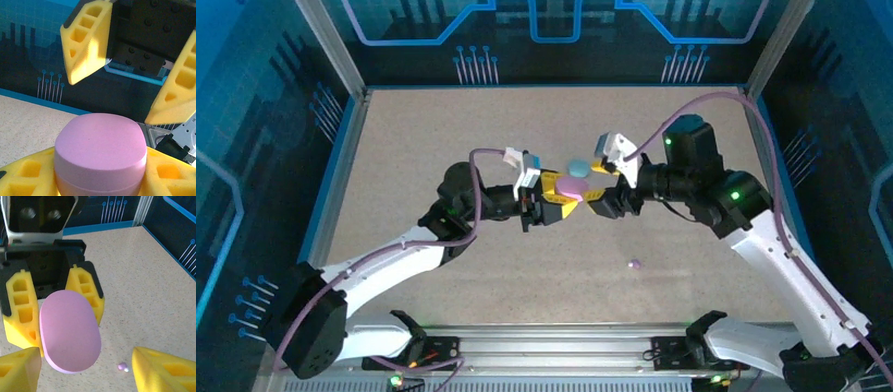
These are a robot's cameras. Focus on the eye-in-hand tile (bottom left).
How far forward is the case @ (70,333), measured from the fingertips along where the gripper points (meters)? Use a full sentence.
The forward offset of the case @ (70,333) from the gripper's fingertips along the approach axis is 0.017 m.
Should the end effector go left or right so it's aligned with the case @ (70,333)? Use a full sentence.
Relative to my fingers, the case @ (70,333) is on my left.
